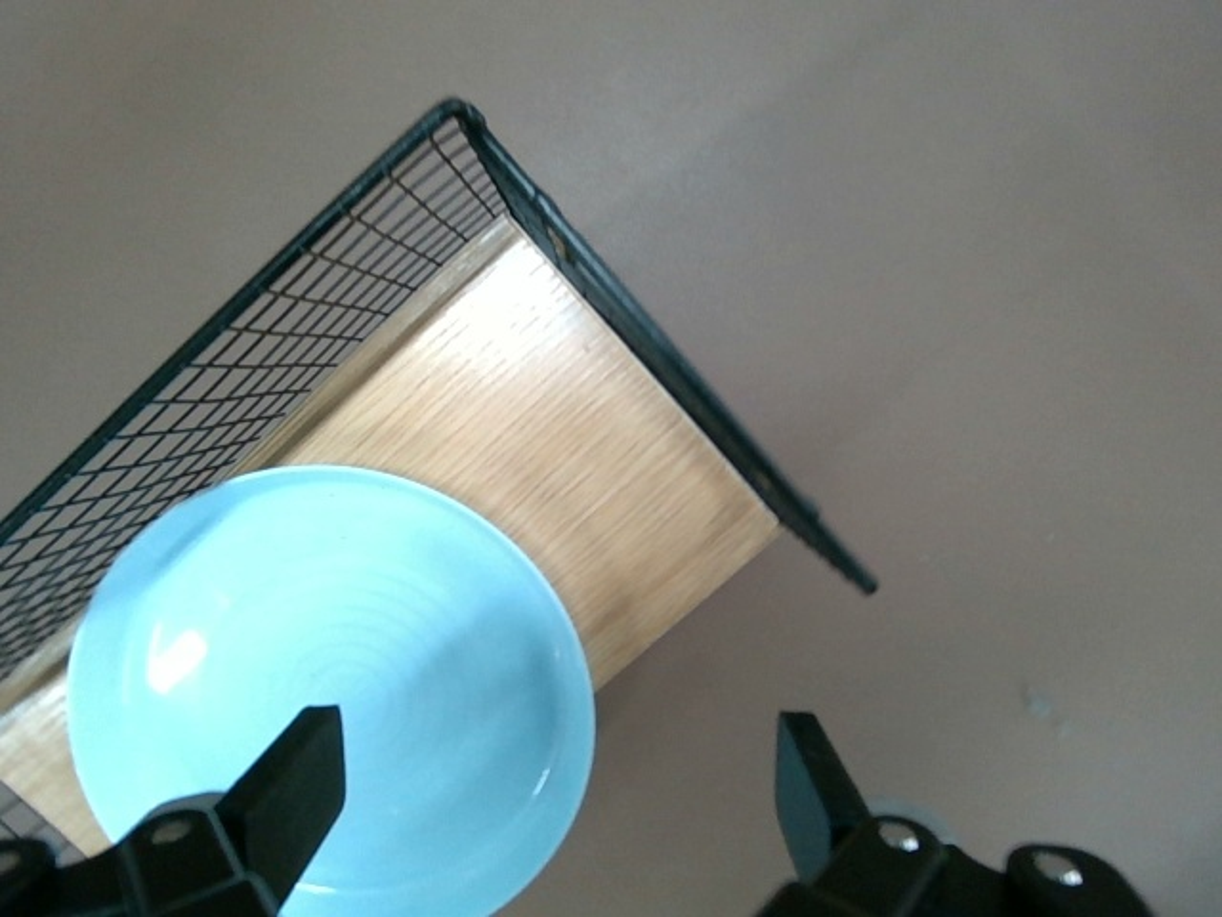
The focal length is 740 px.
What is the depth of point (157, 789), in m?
0.265
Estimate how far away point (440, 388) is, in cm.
26.3
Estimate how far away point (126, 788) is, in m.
0.262
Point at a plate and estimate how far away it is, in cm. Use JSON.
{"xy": [287, 591], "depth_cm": 26.6}
